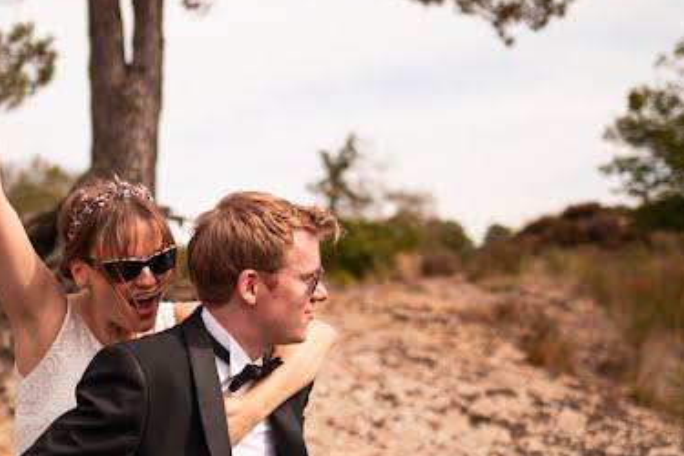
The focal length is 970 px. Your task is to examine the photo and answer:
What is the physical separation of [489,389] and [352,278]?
21.3 feet

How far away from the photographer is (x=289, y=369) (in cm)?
244

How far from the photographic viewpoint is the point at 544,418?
805 centimetres

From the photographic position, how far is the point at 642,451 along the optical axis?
753 cm

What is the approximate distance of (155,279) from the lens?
2519mm

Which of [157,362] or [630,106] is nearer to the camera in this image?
[157,362]

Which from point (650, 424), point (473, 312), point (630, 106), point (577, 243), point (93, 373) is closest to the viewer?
point (93, 373)

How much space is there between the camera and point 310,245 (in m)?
2.28

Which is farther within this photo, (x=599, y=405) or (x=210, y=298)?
(x=599, y=405)

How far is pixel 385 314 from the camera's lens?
1029 cm

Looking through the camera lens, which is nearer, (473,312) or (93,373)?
(93,373)

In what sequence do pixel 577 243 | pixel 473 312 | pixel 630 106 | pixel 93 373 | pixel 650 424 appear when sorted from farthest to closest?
pixel 577 243, pixel 630 106, pixel 473 312, pixel 650 424, pixel 93 373

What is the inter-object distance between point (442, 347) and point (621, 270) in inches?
236

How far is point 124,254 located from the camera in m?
2.45

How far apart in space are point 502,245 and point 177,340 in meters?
13.8

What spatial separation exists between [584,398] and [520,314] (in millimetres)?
2053

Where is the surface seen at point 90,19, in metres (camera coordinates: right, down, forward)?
(-2.28, -1.88, 8.71)

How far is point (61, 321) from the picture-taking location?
2578 millimetres

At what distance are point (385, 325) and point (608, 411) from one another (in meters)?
2.42

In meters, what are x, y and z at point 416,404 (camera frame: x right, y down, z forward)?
(0.61, 1.47, 8.11)

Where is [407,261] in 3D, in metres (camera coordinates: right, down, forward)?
(0.86, 0.47, 13.26)

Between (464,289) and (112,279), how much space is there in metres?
9.62

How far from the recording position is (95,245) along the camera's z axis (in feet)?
8.12
